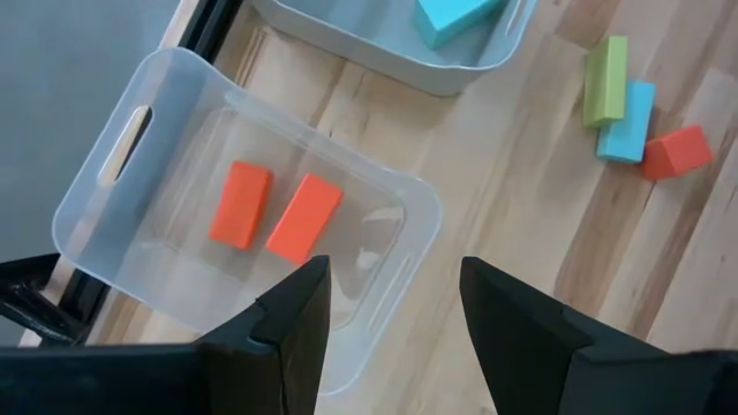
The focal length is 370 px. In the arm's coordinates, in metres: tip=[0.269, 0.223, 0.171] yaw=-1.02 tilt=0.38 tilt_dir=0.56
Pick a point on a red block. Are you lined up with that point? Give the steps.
Red block: pixel (677, 151)
Where the gripper would land: (386, 243)
Error right in the picture ≈ 0.213 m
Error up in the picture ≈ 0.068 m
Picture right, in the arm's axes = (cos(yaw), sin(yaw)) = (cos(-1.02), sin(-1.02)) = (0.523, -0.852)
Picture up, in the arm's axes = (-sin(yaw), cos(yaw)) = (0.852, 0.523)
Move = error right × picture right + error up × picture up = 0.213 × (0.523, -0.852) + 0.068 × (0.852, 0.523) = (0.169, -0.146) m
Goal = tip + move = (0.269, 0.223) + (0.169, -0.146) = (0.438, 0.077) m
Distance to move = √(0.169² + (-0.146)²) = 0.223 m
Lined up (within 0.02 m)? 0.223 ≥ 0.02, so no
